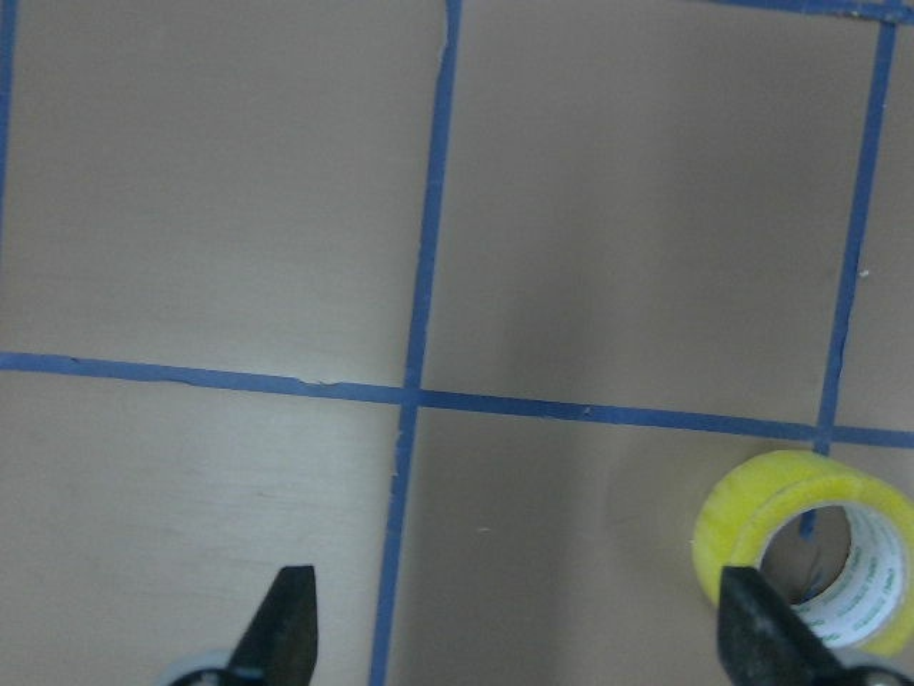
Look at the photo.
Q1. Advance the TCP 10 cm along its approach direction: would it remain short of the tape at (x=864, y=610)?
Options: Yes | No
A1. Yes

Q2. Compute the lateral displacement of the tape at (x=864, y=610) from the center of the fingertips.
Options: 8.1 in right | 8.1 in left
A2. 8.1 in right

